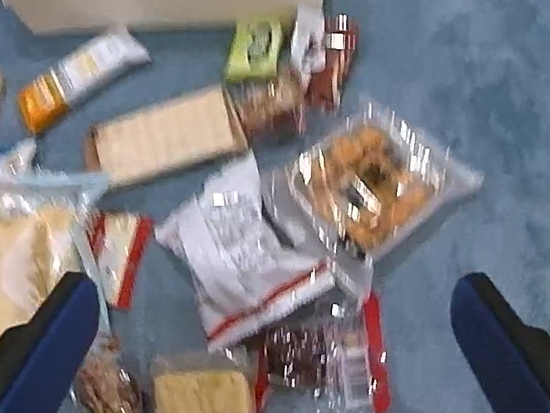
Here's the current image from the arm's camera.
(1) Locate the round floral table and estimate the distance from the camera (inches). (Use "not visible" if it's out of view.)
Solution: not visible
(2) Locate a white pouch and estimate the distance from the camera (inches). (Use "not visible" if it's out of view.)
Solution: (241, 246), 12.6 inches
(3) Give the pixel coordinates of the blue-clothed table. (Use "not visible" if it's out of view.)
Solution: (469, 42)
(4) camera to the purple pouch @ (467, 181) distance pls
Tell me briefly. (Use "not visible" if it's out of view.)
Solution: not visible
